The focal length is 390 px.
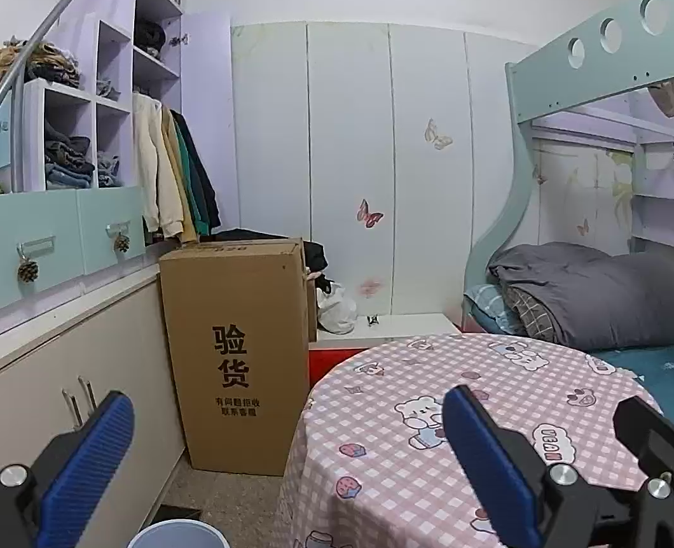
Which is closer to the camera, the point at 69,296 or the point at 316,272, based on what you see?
the point at 69,296

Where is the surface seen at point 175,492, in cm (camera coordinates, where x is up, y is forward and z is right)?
(-78.8, 115.4, -55.5)

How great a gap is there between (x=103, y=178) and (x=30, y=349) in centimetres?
67.3

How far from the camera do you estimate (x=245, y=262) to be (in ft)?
3.739

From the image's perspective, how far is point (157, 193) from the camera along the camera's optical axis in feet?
4.079

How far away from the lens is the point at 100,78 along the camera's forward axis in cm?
111.0

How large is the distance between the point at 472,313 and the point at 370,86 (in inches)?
47.04

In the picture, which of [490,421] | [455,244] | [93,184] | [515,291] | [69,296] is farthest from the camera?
[455,244]

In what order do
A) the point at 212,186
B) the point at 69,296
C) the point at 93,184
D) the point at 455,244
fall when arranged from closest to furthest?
1. the point at 69,296
2. the point at 93,184
3. the point at 212,186
4. the point at 455,244

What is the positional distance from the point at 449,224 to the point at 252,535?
5.197 feet

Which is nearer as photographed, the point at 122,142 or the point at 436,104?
the point at 122,142

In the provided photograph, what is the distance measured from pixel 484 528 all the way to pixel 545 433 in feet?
0.645

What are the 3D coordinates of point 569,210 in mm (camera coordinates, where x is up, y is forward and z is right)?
(347, 1850, 1282)

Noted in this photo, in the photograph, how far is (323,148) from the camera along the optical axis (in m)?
1.781

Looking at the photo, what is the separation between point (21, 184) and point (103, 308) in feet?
1.250

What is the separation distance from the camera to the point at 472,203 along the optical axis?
1847 mm

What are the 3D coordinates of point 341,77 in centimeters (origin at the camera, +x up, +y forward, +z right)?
(94.0, 171.2, 4.6)

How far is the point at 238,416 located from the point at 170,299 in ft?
1.528

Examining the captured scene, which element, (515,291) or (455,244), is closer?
(515,291)

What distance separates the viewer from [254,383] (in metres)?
1.230

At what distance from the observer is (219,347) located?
47.28 inches

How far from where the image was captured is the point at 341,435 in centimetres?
46.5

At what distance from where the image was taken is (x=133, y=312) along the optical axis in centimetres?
101.4
